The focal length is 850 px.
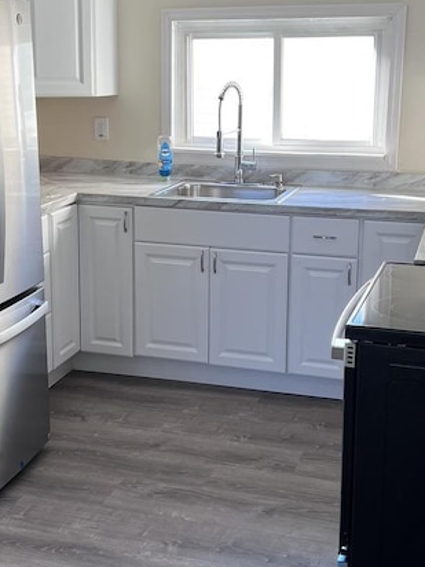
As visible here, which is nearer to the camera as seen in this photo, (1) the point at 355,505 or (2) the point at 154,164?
(1) the point at 355,505

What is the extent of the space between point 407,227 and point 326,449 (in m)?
0.99

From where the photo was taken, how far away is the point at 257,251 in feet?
12.5

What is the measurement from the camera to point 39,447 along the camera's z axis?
10.8ft

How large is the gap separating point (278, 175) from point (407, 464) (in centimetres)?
237

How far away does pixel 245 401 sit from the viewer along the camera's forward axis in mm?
3945

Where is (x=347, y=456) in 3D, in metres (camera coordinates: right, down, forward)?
(0.34, 0.44, 2.20)

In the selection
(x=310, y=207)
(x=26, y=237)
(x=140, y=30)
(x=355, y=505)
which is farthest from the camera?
(x=140, y=30)

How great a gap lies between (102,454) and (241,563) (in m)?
0.91

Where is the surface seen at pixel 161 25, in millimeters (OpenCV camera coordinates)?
(-266, -1345, 4392)

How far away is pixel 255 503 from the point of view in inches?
119

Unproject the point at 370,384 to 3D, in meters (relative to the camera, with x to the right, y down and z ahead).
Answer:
(0.39, 0.25, 2.13)

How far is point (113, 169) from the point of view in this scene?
4.64 metres

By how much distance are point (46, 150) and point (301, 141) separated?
1.45 m

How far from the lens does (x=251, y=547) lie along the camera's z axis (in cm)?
275

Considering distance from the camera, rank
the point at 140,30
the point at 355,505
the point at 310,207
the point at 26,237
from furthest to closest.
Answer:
1. the point at 140,30
2. the point at 310,207
3. the point at 26,237
4. the point at 355,505

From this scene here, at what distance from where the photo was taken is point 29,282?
3.11 metres

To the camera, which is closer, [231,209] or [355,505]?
[355,505]

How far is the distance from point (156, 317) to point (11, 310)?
1130mm

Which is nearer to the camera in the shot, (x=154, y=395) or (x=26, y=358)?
(x=26, y=358)

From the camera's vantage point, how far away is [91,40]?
164 inches

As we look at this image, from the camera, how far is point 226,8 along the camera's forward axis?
426 centimetres

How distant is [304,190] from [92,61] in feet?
4.05
